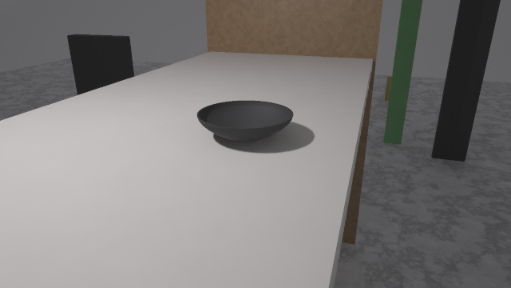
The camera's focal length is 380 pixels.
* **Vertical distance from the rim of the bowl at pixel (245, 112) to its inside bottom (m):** 0.03
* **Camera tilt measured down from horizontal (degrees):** 22
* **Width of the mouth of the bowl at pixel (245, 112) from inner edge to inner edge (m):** 0.14
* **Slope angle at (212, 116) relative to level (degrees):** 43
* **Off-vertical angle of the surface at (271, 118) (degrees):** 53
